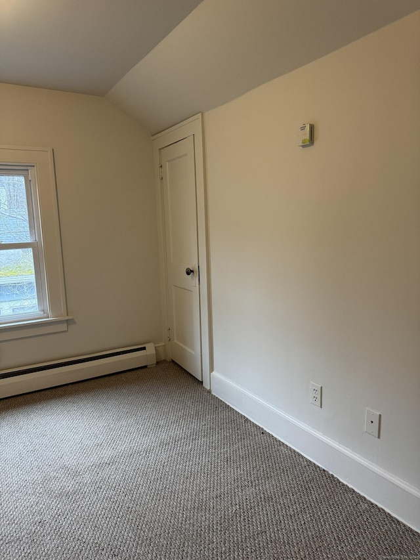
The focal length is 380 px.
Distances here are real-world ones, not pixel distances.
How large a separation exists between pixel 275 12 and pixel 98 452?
241 cm

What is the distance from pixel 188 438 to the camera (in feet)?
7.55

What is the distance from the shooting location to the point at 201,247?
283 cm

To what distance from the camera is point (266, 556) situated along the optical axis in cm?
149

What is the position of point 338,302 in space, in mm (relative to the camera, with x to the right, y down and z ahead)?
(616, 110, 1833)

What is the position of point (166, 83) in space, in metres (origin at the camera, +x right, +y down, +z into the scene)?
(-0.29, -1.31, 2.54)

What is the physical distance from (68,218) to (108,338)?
3.51 feet

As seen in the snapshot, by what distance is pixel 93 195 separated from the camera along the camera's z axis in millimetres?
3133

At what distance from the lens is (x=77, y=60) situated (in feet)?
7.97

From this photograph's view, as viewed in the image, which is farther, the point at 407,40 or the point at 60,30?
the point at 60,30

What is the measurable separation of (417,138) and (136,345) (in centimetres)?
272

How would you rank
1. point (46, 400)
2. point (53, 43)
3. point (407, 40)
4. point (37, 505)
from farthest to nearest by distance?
point (46, 400) → point (53, 43) → point (37, 505) → point (407, 40)

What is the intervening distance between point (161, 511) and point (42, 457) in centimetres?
85

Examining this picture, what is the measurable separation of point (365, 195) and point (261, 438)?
1.49 m

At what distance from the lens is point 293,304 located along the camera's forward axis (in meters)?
2.10

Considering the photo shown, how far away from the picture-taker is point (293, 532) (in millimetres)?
1599

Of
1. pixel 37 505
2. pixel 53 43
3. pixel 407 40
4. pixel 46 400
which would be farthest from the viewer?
pixel 46 400

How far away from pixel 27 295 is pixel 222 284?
1.58m

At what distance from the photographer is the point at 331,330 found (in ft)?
6.19

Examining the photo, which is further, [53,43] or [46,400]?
[46,400]

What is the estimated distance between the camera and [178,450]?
2.20 metres

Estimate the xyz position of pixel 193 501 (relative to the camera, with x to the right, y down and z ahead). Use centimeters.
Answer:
(-8, 104, 179)

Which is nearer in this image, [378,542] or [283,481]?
[378,542]
